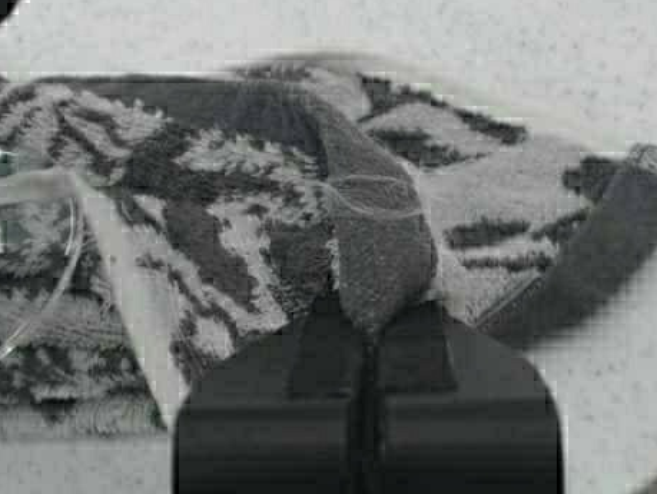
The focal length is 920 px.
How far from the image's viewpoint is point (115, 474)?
31.1 cm

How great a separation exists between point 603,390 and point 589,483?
0.088ft

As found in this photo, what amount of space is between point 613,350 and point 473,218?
0.187ft

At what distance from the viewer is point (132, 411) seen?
0.271 m

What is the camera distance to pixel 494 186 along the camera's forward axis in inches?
10.86

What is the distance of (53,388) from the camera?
279mm

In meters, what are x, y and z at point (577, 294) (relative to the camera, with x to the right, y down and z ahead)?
(0.069, 0.013, 0.251)

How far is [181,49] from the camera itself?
45.7cm

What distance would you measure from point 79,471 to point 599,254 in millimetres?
183

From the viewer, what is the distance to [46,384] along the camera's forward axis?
28.2 cm

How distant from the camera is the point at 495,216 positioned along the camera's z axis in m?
0.270

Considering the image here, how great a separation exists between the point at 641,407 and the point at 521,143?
8.9cm

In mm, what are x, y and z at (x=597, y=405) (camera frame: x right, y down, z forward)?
(71, 42, 240)

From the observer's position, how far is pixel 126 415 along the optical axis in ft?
0.884

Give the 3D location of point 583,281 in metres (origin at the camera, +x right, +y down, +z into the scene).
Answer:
(0.070, 0.010, 0.250)

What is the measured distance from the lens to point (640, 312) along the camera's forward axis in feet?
0.824
